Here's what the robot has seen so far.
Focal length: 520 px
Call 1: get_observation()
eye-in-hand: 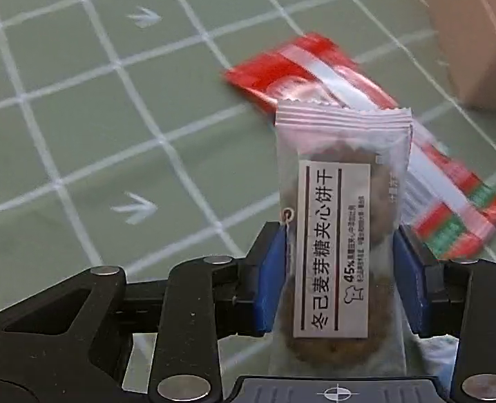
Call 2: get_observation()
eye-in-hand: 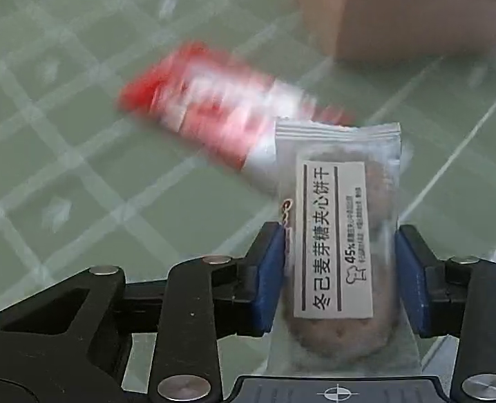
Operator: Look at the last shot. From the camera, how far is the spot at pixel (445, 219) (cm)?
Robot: 23.9
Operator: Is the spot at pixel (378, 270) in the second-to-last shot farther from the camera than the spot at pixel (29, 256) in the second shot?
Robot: Nope
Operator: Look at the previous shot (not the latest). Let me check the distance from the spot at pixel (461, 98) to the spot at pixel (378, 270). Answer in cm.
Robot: 16.9
